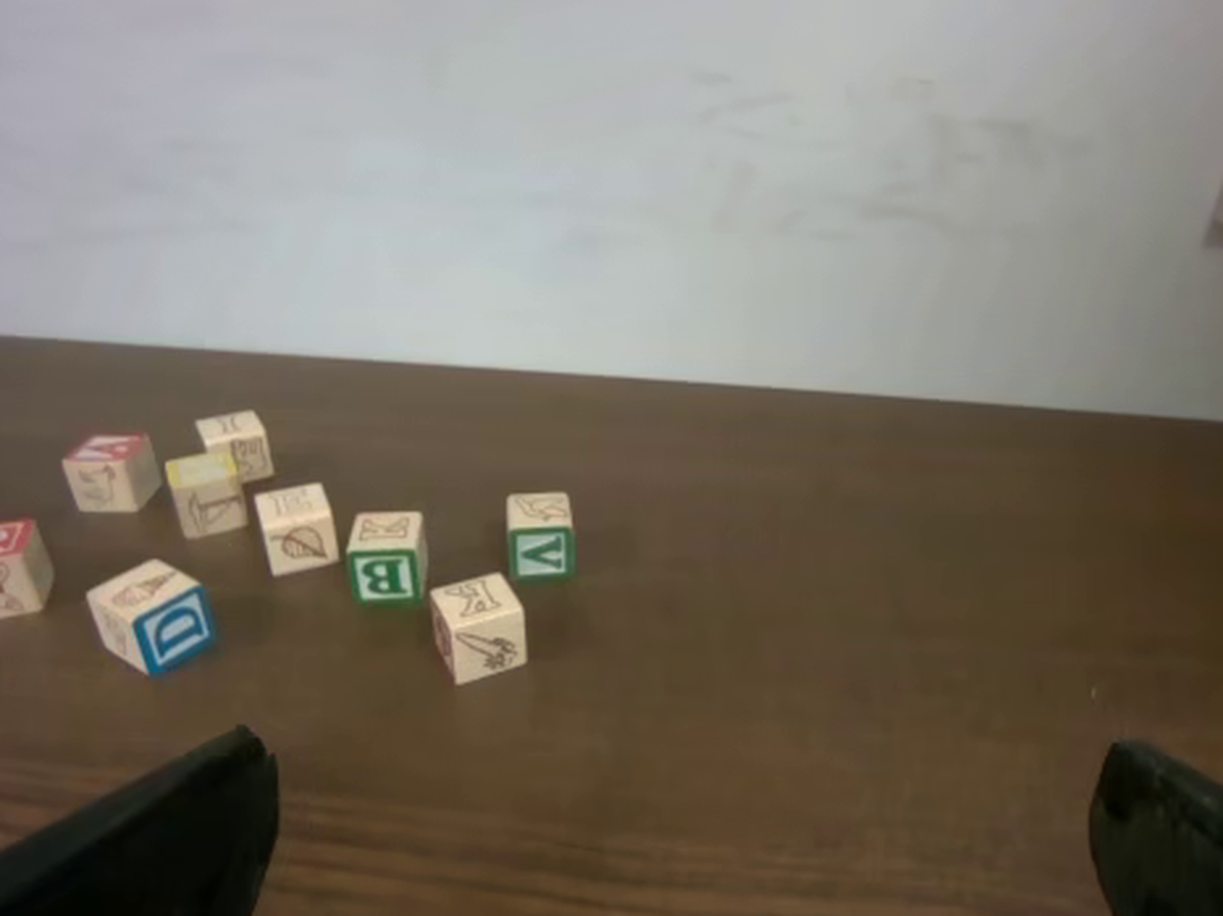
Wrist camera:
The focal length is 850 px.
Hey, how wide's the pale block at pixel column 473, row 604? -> 1.4 inches.
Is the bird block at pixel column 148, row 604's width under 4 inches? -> Yes.
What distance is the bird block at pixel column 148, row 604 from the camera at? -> 13.1 inches.
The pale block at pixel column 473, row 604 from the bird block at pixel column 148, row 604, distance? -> 5.0 inches.
